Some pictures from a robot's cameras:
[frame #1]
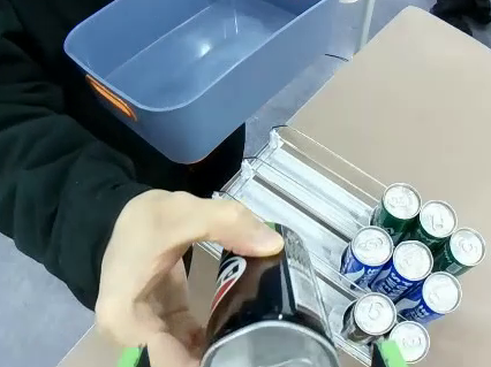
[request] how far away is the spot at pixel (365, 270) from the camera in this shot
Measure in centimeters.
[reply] 49.2 centimetres.
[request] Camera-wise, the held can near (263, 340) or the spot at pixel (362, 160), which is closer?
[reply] The held can near (263, 340).
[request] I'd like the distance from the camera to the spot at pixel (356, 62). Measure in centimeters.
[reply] 80.2 centimetres.
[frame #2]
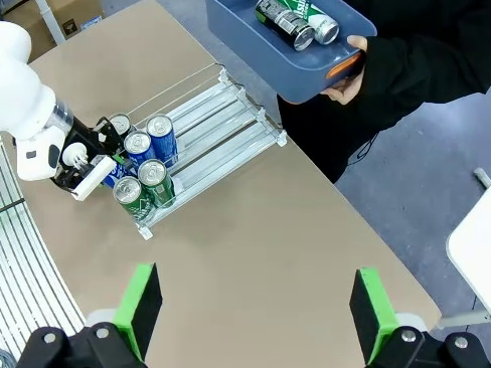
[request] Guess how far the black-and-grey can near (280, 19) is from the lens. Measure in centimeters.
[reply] 59.7 centimetres.
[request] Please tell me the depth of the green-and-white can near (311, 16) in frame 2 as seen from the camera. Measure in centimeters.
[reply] 59.0 centimetres.
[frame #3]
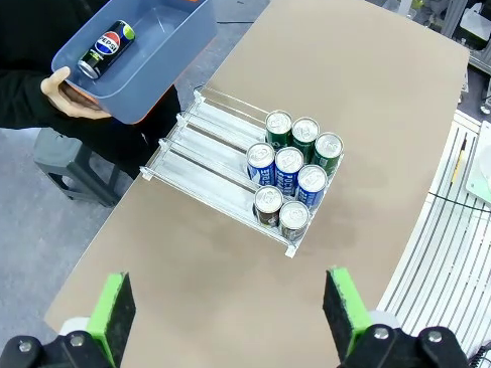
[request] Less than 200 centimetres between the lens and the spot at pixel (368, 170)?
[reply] Yes.
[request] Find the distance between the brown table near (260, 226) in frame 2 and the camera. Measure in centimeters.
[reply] 74.0 centimetres.
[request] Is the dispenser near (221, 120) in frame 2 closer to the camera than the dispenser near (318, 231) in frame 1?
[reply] No.
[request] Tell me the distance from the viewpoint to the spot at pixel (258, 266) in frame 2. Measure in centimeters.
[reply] 70.8 centimetres.
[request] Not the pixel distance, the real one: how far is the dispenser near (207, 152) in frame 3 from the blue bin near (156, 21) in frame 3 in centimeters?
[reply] 31.1 centimetres.
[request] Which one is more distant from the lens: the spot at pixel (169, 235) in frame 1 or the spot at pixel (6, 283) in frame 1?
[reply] The spot at pixel (6, 283) in frame 1.
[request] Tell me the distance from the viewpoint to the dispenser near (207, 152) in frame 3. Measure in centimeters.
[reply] 81.3 centimetres.
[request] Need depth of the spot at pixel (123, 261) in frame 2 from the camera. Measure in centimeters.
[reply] 70.6 centimetres.
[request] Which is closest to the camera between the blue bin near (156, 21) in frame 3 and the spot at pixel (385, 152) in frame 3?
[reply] The blue bin near (156, 21) in frame 3.
